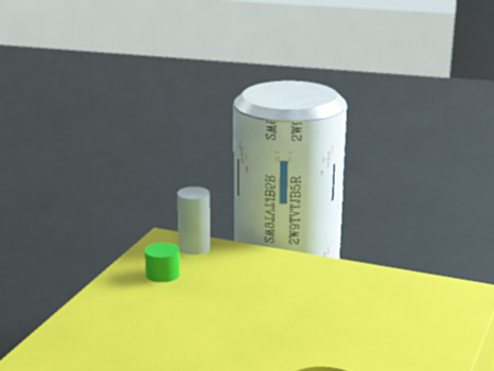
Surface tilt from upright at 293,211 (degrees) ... 0 degrees
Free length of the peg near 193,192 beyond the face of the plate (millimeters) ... 28mm
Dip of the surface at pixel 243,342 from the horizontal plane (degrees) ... 0 degrees
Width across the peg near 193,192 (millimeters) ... 15mm
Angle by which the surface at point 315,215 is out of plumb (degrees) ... 0 degrees
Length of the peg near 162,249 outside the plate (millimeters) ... 13mm
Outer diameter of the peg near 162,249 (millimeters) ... 16mm
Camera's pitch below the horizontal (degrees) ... 22 degrees
